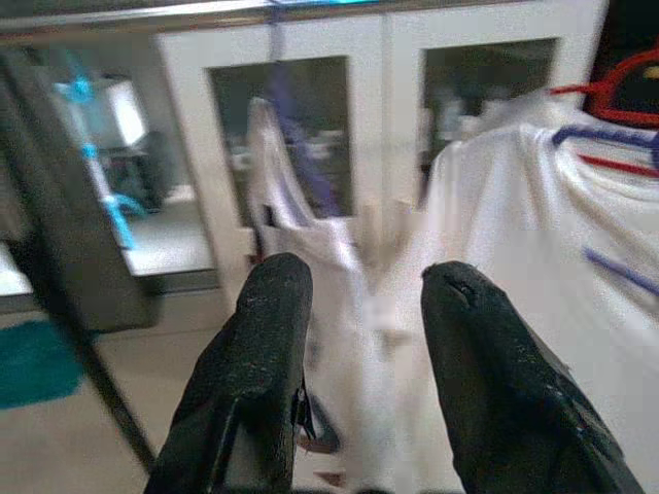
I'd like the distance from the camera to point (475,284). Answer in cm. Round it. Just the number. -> 8
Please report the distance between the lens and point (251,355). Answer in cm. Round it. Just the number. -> 6
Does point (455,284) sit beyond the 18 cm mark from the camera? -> nope
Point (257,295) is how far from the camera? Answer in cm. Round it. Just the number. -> 8
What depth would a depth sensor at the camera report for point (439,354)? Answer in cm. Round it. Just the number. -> 9
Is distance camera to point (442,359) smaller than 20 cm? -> yep
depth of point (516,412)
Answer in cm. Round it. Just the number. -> 6
